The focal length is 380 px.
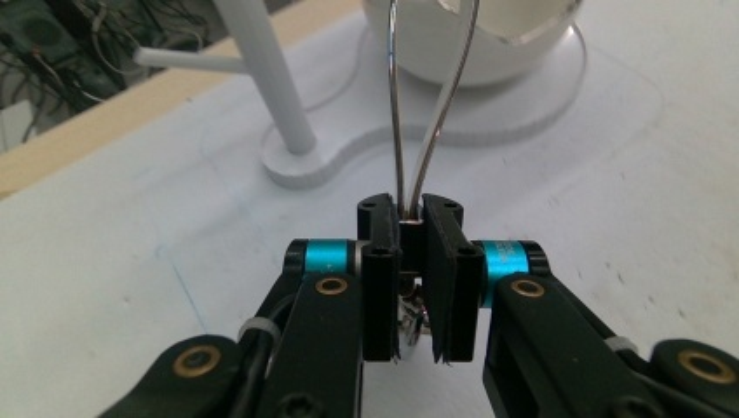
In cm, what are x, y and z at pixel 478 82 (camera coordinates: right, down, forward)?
(6.8, -7.9, 23.7)

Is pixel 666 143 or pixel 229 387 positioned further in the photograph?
pixel 666 143

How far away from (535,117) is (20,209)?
0.364m

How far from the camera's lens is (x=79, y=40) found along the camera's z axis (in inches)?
45.16

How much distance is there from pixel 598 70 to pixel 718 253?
148 mm

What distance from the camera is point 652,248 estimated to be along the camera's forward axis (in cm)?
21.0

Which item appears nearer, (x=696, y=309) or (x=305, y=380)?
(x=305, y=380)

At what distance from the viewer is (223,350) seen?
0.187 feet

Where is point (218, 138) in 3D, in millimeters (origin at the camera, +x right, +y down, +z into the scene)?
(-113, -53, 282)

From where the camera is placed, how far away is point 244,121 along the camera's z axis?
0.288m

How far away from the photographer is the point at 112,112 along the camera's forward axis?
33.6cm

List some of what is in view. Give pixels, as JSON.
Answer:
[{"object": "wire ring", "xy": [419, 114]}]

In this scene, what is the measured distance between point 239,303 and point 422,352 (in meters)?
0.107

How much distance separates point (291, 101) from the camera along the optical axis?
218mm

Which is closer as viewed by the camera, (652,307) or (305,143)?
(652,307)

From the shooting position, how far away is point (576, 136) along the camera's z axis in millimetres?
251

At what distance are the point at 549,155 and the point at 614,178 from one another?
0.131 ft

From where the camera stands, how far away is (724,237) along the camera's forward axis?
0.208 metres
